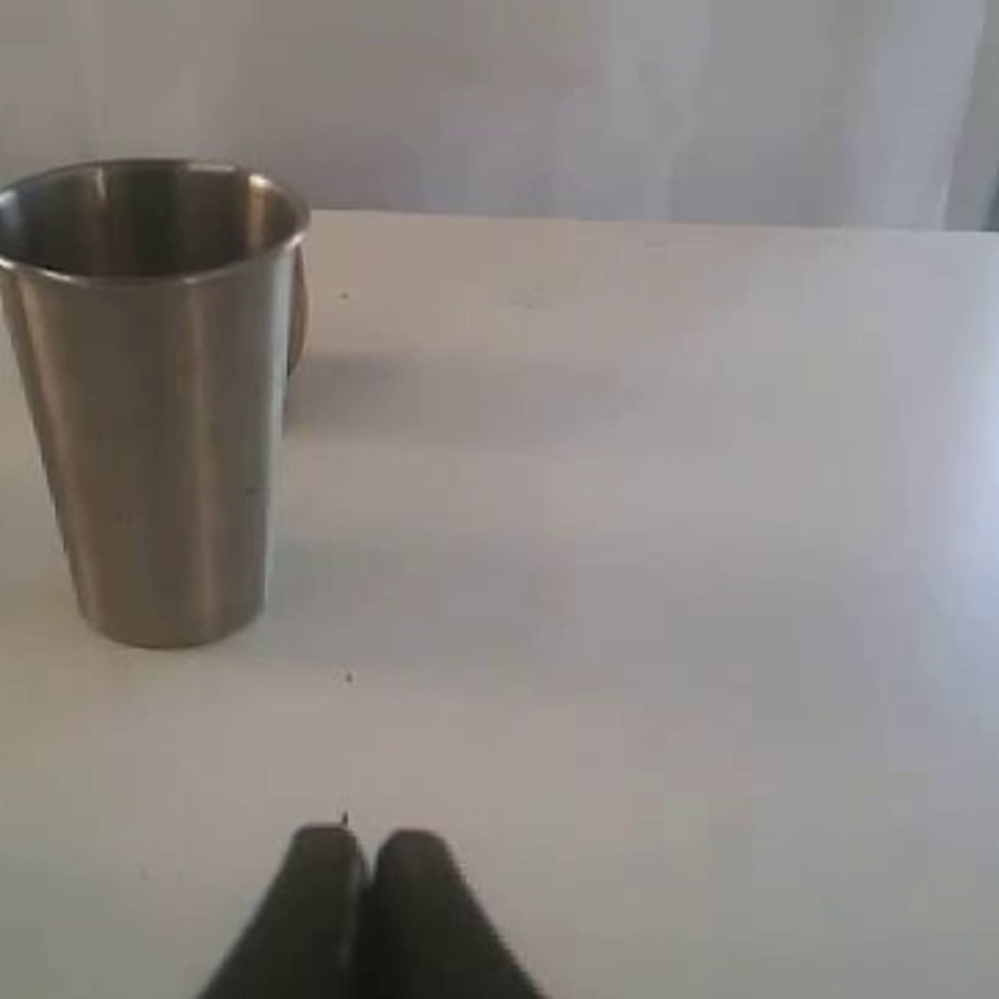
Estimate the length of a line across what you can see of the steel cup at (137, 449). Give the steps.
Actual size: about 14.0 cm
Edge pixels: (137, 161), (137, 647)
Apparent size = 647 - 161 = 486 px
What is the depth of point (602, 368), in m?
0.568
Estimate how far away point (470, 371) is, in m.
0.566
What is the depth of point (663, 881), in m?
0.330
